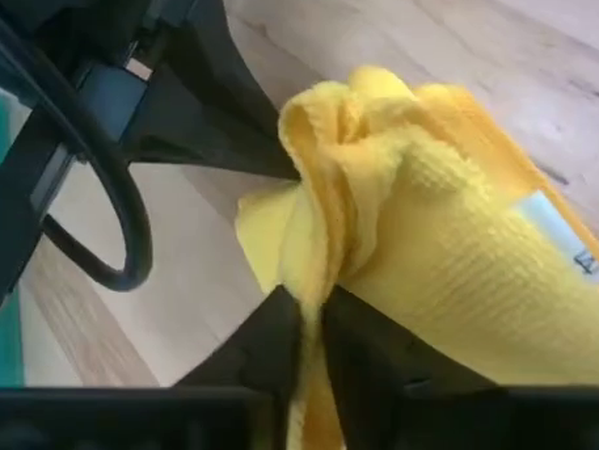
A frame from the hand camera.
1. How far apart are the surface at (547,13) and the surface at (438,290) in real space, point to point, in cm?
10.4
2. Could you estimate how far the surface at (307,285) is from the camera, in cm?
9.9
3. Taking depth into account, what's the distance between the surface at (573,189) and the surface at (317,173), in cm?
8.9
